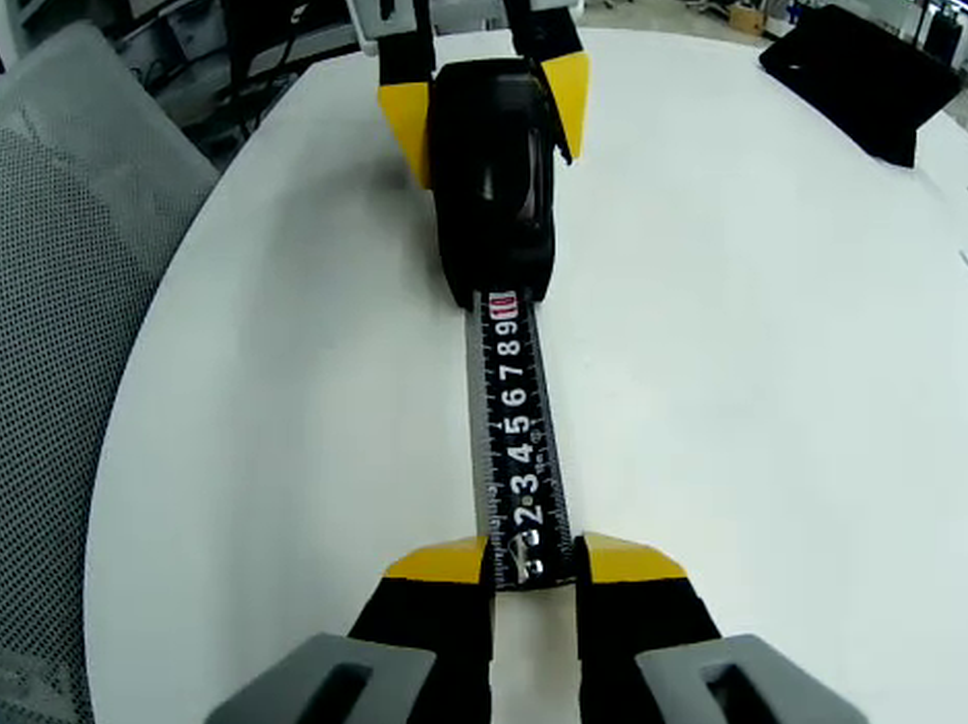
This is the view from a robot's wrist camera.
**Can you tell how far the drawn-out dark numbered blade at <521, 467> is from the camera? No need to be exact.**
13 cm

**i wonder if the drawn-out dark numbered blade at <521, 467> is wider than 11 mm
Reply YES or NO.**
YES

